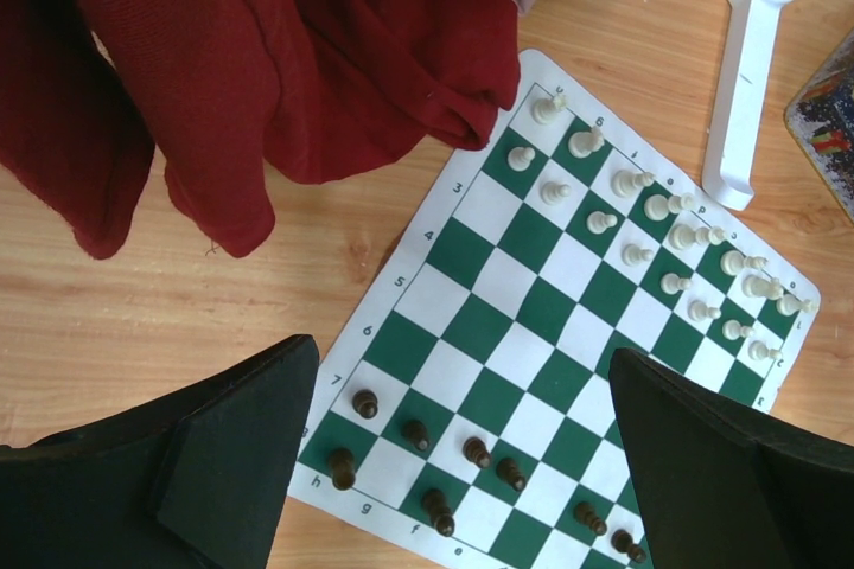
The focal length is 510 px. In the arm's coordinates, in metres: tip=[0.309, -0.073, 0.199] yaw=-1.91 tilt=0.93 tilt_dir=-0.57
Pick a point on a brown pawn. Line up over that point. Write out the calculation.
Brown pawn: at (585, 515)
Going straight down, the gripper lands at: (378, 323)
Gap right in the image ≈ 0.151 m
Gap up in the image ≈ -0.137 m
Image right, in the arm's axes = (cos(yaw), sin(yaw)) = (cos(-1.91), sin(-1.91)) = (-0.333, -0.943)
Image up, in the arm's axes = (-sin(yaw), cos(yaw)) = (0.943, -0.333)
Move = gap right * image right + gap up * image up = 0.151 * (-0.333, -0.943) + (-0.137) * (0.943, -0.333) = (-0.179, -0.097) m
Goal = tip + move = (0.309, -0.073) + (-0.179, -0.097) = (0.130, -0.170) m
Distance to move = sqrt((-0.179)^2 + (-0.097)^2) = 0.204 m
Lined up to begin with (within 0.02 m)? 0.204 >= 0.02, so no
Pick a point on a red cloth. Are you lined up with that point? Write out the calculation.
Red cloth: at (288, 88)
Going straight down, the gripper lands at: (378, 323)
Gap right in the image ≈ -0.050 m
Gap up in the image ≈ 0.078 m
Image right, in the arm's axes = (cos(yaw), sin(yaw)) = (cos(-1.91), sin(-1.91)) = (-0.333, -0.943)
Image up, in the arm's axes = (-sin(yaw), cos(yaw)) = (0.943, -0.333)
Move = gap right * image right + gap up * image up = -0.050 * (-0.333, -0.943) + 0.078 * (0.943, -0.333) = (0.090, 0.021) m
Goal = tip + move = (0.309, -0.073) + (0.090, 0.021) = (0.399, -0.052) m
Distance to move = sqrt(0.090^2 + 0.021^2) = 0.092 m
Lined up (within 0.02 m)? 0.092 >= 0.02, so no
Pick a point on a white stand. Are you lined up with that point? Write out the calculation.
White stand: at (735, 125)
Going straight down, the gripper lands at: (378, 323)
Gap right in the image ≈ 0.260 m
Gap up in the image ≈ 0.152 m
Image right, in the arm's axes = (cos(yaw), sin(yaw)) = (cos(-1.91), sin(-1.91)) = (-0.333, -0.943)
Image up, in the arm's axes = (-sin(yaw), cos(yaw)) = (0.943, -0.333)
Move = gap right * image right + gap up * image up = 0.260 * (-0.333, -0.943) + 0.152 * (0.943, -0.333) = (0.057, -0.296) m
Goal = tip + move = (0.309, -0.073) + (0.057, -0.296) = (0.366, -0.369) m
Distance to move = sqrt(0.057^2 + (-0.296)^2) = 0.301 m
Lined up (within 0.02 m)? 0.301 >= 0.02, so no
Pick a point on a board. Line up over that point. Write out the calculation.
Board: at (497, 313)
Going straight down, the gripper lands at: (378, 323)
Gap right in the image ≈ 0.081 m
Gap up in the image ≈ 0.008 m
Image right, in the arm's axes = (cos(yaw), sin(yaw)) = (cos(-1.91), sin(-1.91)) = (-0.333, -0.943)
Image up, in the arm's axes = (-sin(yaw), cos(yaw)) = (0.943, -0.333)
Move = gap right * image right + gap up * image up = 0.081 * (-0.333, -0.943) + 0.008 * (0.943, -0.333) = (-0.019, -0.079) m
Goal = tip + move = (0.309, -0.073) + (-0.019, -0.079) = (0.290, -0.152) m
Distance to move = sqrt((-0.019)^2 + (-0.079)^2) = 0.081 m
Lined up to begin with (within 0.02 m)? 0.081 >= 0.02, so no
